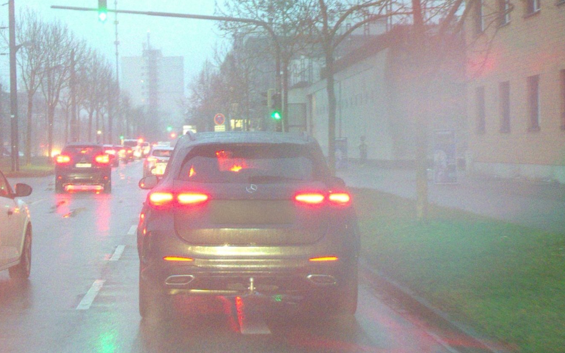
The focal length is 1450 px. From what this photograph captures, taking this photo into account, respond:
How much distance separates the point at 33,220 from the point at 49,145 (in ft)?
2.26

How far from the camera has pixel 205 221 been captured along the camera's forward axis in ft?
37.4

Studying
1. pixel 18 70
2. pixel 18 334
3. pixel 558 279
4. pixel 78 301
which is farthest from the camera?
pixel 18 70

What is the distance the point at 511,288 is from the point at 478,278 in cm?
108

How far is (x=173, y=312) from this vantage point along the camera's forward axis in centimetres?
1131

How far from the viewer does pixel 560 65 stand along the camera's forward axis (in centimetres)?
3977

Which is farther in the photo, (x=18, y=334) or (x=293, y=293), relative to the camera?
(x=18, y=334)

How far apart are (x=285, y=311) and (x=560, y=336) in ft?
7.29

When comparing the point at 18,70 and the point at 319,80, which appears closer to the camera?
the point at 319,80

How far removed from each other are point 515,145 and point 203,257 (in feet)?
116

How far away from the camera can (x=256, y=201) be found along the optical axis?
37.5 feet

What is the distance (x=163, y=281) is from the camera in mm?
11326

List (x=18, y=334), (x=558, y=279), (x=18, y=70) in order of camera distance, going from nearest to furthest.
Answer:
(x=18, y=334)
(x=558, y=279)
(x=18, y=70)

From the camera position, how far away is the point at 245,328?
450 inches

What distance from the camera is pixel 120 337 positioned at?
1130 centimetres

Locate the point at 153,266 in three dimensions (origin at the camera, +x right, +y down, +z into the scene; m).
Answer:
(-1.00, 0.70, 11.39)

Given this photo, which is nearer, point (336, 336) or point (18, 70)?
point (336, 336)

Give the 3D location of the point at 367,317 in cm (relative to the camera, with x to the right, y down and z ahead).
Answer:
(66, 109, 1135)

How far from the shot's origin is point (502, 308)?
39.2 feet

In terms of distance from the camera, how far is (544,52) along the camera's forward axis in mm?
41737

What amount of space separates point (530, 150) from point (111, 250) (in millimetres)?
33459

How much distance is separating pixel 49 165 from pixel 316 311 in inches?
126

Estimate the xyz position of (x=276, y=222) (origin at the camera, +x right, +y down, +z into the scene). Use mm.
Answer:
(-47, 360, 11410)
